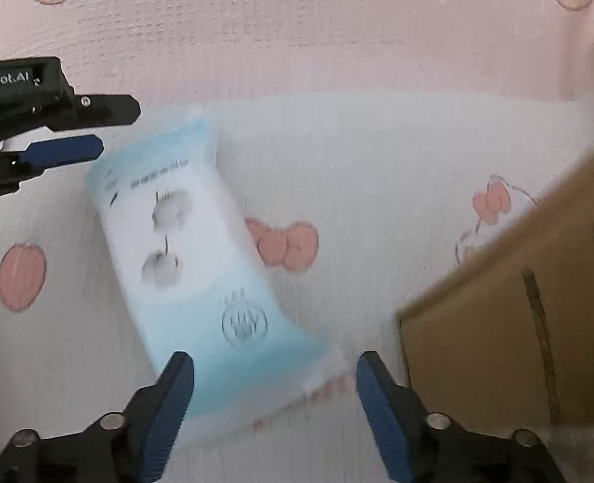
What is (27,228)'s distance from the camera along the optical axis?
25.7cm

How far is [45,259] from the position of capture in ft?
0.825

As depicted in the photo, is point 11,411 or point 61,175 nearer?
point 11,411

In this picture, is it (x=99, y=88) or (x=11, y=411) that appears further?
(x=99, y=88)

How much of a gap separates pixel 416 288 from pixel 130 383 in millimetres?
282

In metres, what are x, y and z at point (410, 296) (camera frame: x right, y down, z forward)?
(0.112, 0.052, 0.302)

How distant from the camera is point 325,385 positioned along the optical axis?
257 mm

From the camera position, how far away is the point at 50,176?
0.279 m

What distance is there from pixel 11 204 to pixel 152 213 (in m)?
0.217

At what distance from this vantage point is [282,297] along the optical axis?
28.1 centimetres

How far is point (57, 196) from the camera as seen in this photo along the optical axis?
10.84 inches

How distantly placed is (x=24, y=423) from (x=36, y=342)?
0.275ft

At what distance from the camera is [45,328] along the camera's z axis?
8.97 inches

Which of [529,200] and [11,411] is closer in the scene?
[11,411]

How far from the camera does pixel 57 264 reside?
0.828 feet

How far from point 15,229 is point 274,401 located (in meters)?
0.325

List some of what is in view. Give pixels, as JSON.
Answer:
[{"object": "cardboard box", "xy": [561, 296]}, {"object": "pink-and-white cartoon-print cloth", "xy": [324, 137]}, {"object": "blue-and-white tissue pack", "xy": [192, 280]}]

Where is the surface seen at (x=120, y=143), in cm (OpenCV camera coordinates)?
(-18.3, -10.7, 29.5)
